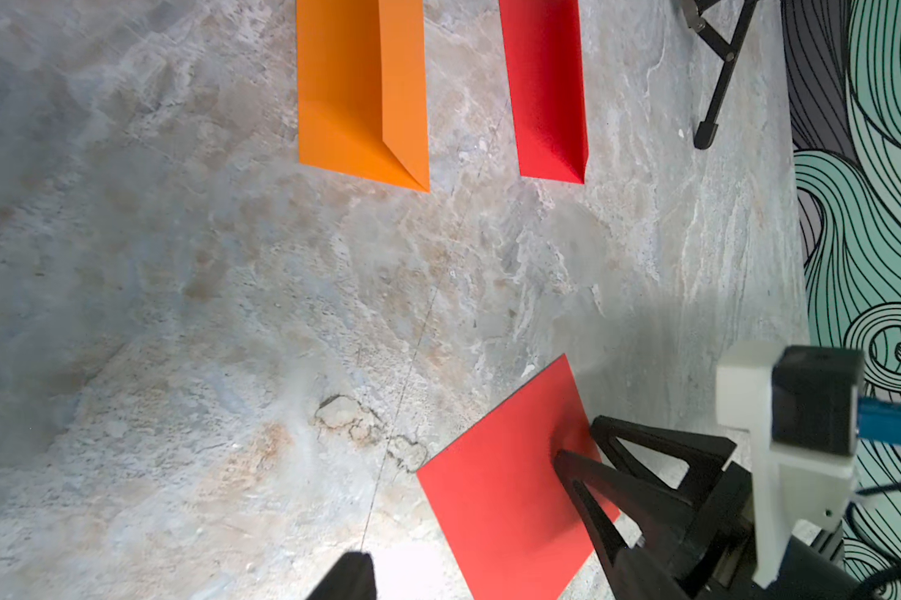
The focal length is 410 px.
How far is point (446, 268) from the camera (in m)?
0.214
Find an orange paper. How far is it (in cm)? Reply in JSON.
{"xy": [361, 11], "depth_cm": 19.1}
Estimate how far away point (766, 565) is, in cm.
18.0
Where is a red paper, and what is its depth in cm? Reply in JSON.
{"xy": [541, 11], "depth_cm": 26.6}
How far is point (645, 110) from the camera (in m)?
0.338
